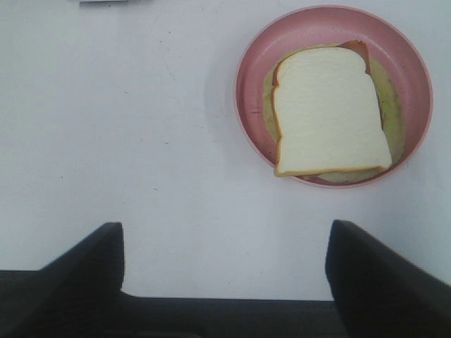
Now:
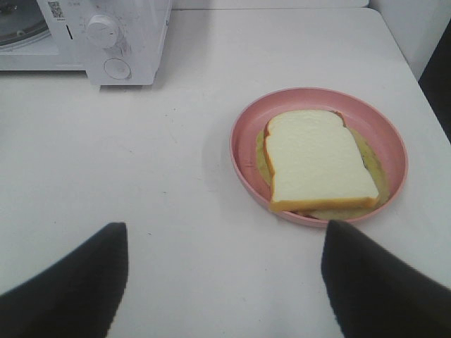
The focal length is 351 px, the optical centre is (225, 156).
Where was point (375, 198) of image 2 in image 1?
[386, 167]
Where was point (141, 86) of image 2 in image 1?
[127, 1]
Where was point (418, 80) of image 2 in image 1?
out of view
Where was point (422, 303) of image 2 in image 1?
on the gripper
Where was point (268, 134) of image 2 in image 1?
[278, 84]
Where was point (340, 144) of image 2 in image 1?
[357, 97]
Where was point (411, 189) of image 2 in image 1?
[428, 137]
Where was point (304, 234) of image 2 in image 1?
[308, 190]
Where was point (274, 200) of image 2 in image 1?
[279, 170]
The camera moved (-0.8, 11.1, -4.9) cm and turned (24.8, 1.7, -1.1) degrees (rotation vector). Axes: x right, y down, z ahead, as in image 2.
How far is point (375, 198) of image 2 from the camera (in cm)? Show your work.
Match in image 1: (386, 167)
Lens distortion: small
Without the rotation = (386, 167) rotated by (-24.8, -1.7, 1.1) degrees = (390, 334)
Disparity in y = 334 - 198 = 136 px
Pixels from centre = 334 - 156 = 178 px
Depth = (focal length * move down - pixels from centre * move ahead) / disparity = (351 * 11.1 - 178 * (-4.9)) / 136 = (3896.1 - (-872.2)) / 136 = 4768.3 / 136 = 35.1 cm
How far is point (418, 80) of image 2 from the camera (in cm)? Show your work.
Match in image 1: out of view, so can't triangulate
Depth ≈ 59.6 cm
